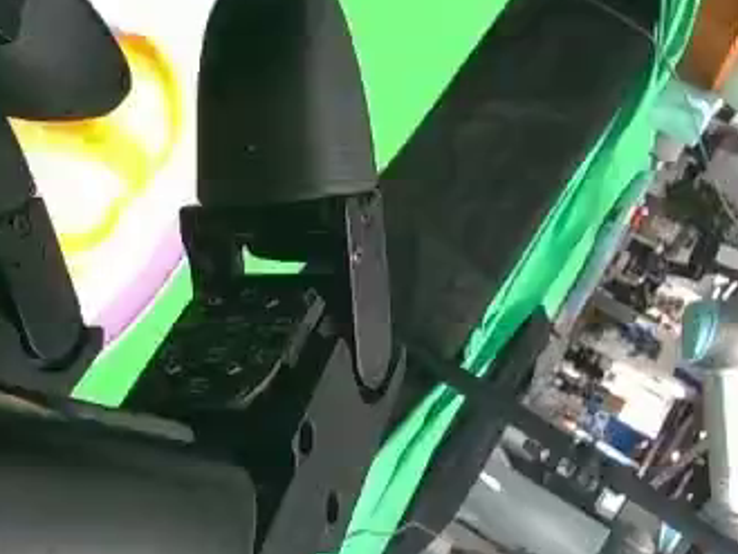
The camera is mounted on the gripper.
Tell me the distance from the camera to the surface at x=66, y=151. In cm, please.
30.0

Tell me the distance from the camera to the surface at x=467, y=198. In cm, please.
105.3

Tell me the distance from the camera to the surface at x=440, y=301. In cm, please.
104.5

